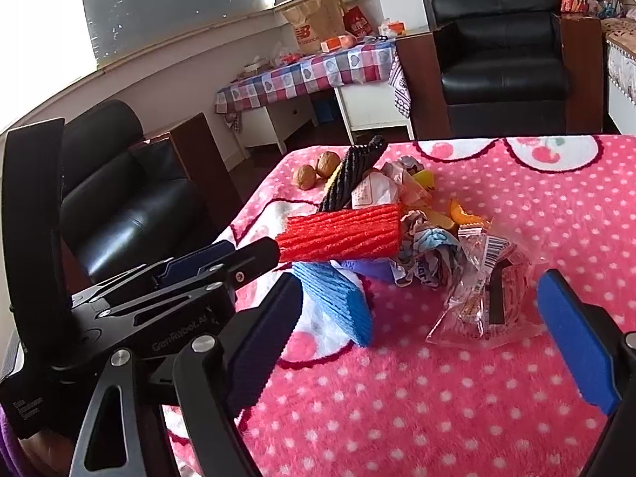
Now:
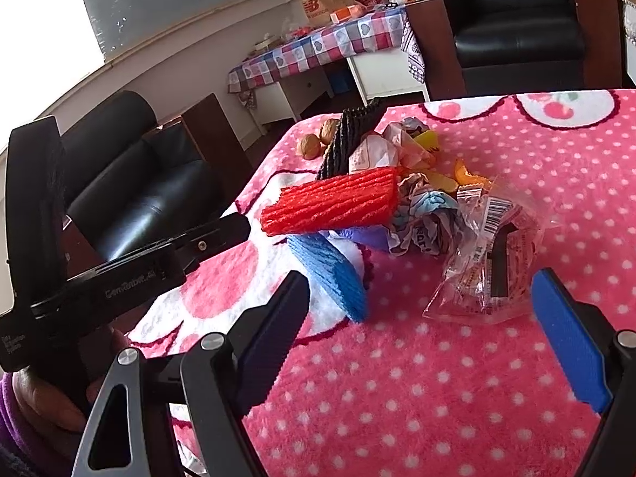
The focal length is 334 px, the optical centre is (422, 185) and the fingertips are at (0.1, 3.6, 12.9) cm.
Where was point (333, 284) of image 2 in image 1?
[343, 311]
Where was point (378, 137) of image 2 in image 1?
[380, 175]
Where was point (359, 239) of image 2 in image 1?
[360, 270]
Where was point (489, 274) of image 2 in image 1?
[487, 304]
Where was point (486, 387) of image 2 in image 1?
[485, 404]
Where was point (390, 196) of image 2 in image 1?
[397, 232]
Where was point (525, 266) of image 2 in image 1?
[518, 297]
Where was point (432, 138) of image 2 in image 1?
[428, 177]
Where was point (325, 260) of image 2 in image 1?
[337, 288]
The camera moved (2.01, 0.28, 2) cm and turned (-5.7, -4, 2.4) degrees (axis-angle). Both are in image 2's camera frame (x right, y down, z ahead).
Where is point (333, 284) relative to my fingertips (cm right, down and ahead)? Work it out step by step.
In image 1: (343, 311)
Lens distortion: small
Corrected for the turn = (343, 311) rotated by (5.7, 4, -2.4) degrees = (374, 275)
Parallax in x = 374 - 333 = 41 px
Pixels from centre = 374 - 422 = -48 px
Depth = (focal length × move right - pixels from centre × move ahead) / parallax = (334 × 2.01 - (-48) × 2) / 41 = (671.34 - (-96)) / 41 = 767.34 / 41 = 18.7 cm
Right of the camera ≈ -5.3 cm
Down from the camera ≈ 5.9 cm
From the fingertips = (right, down, depth) - fingertips = (-5.3, 5.9, 18.7) - (0.1, 3.6, 12.9) = (-5.4, 2.3, 5.8) cm
Would closing now pinch that exact spot? no
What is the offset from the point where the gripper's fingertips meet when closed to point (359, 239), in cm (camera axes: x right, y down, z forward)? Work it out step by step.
In image 1: (360, 270)
Lens distortion: small
Corrected for the turn = (360, 270) rotated by (5.7, 4, -2.4) degrees = (388, 237)
Parallax in x = 388 - 359 = 29 px
Pixels from centre = 388 - 422 = -34 px
Depth = (focal length × move right - pixels from centre × move ahead) / parallax = (334 × 2.01 - (-34) × 2) / 29 = (671.34 - (-68)) / 29 = 739.34 / 29 = 25.5 cm
Right of the camera = (x - centre x) × depth / focal length = (359 - 422) × 25.5 / 334 = -4.8 cm
Down from the camera = (y - centre y) × depth / focal length = (239 - 185) × 25.5 / 334 = 4.1 cm
From the fingertips = (right, down, depth) - fingertips = (-4.8, 4.1, 25.5) - (0.1, 3.6, 12.9) = (-4.9, 0.5, 12.6) cm
Would closing now pinch that exact spot? no
